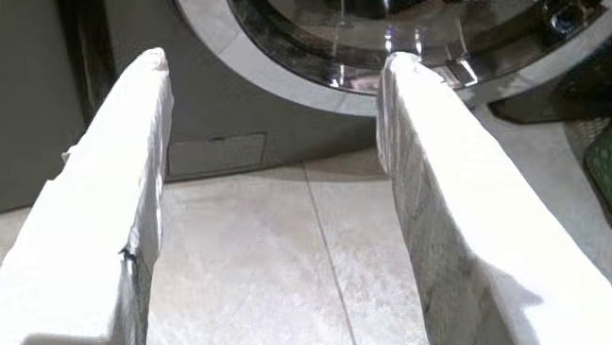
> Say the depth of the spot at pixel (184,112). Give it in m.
0.853m
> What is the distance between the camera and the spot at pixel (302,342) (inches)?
40.1in
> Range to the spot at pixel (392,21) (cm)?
85.0cm
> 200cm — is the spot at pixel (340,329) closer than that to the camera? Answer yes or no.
yes
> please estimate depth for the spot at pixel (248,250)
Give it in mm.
1083mm
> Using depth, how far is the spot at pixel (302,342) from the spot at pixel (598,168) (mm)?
624mm
